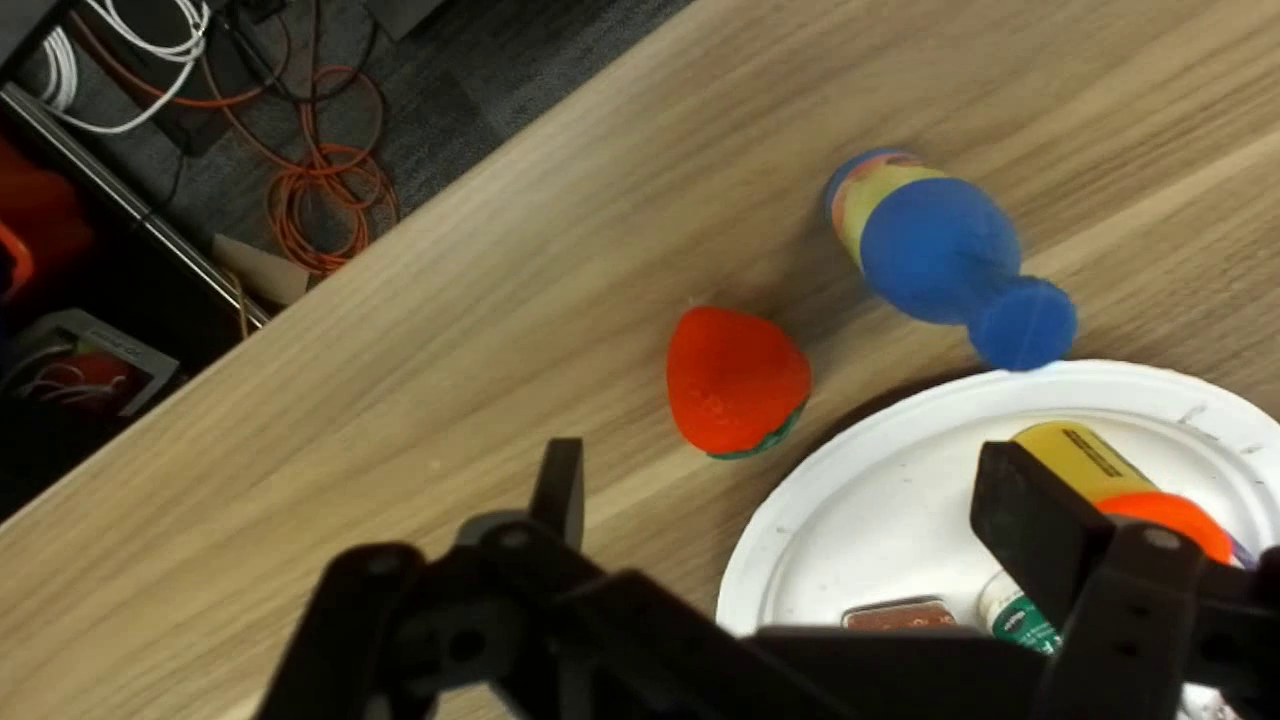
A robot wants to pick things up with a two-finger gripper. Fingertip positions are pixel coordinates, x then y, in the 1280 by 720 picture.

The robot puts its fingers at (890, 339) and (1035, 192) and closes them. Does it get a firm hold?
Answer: Yes

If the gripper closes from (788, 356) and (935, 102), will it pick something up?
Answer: No

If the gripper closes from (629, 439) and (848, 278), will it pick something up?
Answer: No

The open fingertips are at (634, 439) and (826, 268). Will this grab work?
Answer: No

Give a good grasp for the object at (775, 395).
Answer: [[712, 229], [749, 478]]

